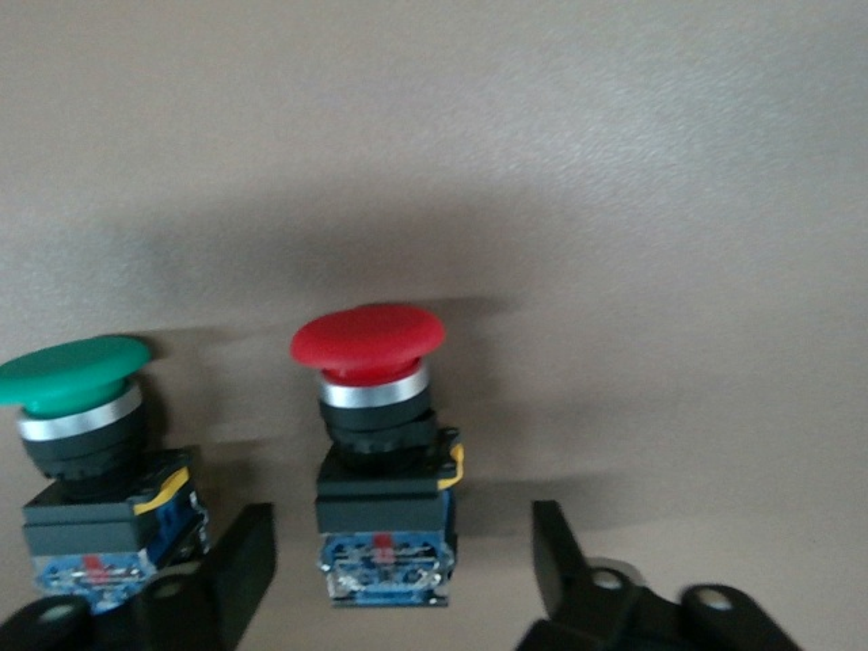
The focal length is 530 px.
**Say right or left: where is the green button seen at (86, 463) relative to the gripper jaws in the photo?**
left

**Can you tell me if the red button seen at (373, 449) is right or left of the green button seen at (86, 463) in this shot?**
right

